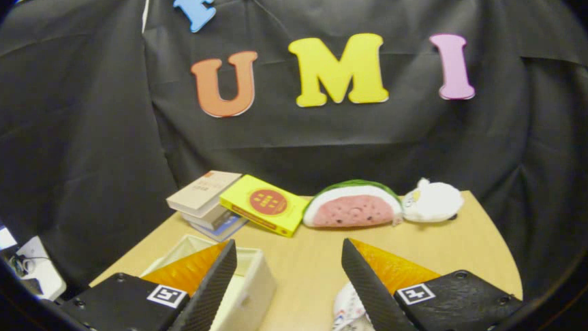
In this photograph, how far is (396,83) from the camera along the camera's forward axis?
2.292 feet

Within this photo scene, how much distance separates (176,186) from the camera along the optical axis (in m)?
1.103

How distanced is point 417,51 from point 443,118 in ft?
1.044

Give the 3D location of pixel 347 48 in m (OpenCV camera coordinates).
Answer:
(0.202, -0.494, 0.685)

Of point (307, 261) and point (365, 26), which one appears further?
point (365, 26)

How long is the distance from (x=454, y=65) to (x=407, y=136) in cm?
40.3

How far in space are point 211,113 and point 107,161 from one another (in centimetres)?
57.8

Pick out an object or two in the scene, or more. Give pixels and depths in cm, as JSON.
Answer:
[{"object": "watermelon-slice plush", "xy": [355, 207], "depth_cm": 60.3}, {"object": "wooden table", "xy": [308, 278], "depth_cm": 46.1}, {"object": "storage box", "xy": [243, 300], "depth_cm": 29.0}, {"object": "white plush toy", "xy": [435, 202], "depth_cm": 53.3}, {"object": "yellow box", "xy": [264, 204], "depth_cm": 67.6}]

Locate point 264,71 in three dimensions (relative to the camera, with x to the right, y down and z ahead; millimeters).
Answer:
(-121, -428, 794)

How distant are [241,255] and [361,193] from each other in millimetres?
377

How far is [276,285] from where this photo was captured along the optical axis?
0.438 meters

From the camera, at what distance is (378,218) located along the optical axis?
60.2cm

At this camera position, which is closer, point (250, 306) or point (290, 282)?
point (250, 306)

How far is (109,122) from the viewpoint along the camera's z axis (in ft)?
2.345

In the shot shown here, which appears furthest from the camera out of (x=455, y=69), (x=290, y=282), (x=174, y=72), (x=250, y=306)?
(x=174, y=72)

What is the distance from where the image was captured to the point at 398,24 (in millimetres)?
591

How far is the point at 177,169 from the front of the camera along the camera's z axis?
1.059 m

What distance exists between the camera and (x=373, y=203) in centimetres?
59.7
